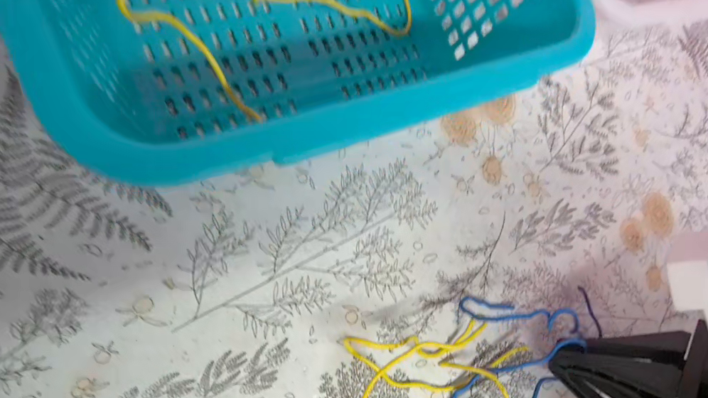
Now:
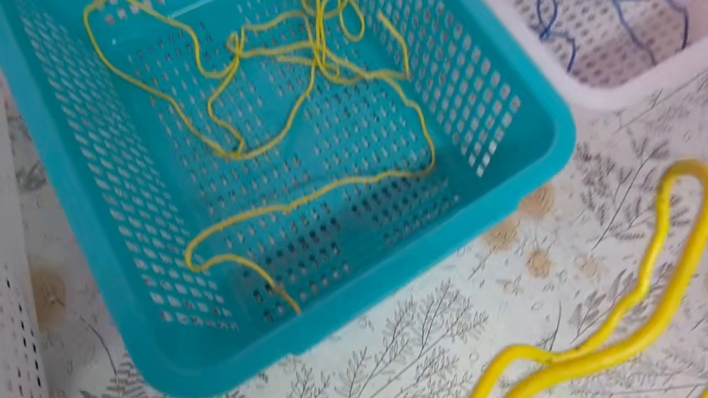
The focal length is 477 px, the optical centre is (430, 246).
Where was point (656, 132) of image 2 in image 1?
[606, 82]
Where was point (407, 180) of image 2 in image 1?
[376, 34]
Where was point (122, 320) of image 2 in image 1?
[16, 33]
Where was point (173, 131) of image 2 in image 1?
out of view
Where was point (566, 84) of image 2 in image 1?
out of view
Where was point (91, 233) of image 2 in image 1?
out of view
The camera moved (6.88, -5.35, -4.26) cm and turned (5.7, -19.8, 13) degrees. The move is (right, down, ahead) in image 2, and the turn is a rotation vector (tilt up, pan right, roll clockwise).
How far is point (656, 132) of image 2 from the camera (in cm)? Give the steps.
Same point in image 1: (606, 82)
Lens distortion: small, but non-square pixels can throw off triangulation
Depth by eye ≈ 40.5 cm
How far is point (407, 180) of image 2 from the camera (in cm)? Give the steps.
Same point in image 1: (376, 34)
Lens distortion: small, but non-square pixels can throw off triangulation
Depth by eye ≈ 37.1 cm
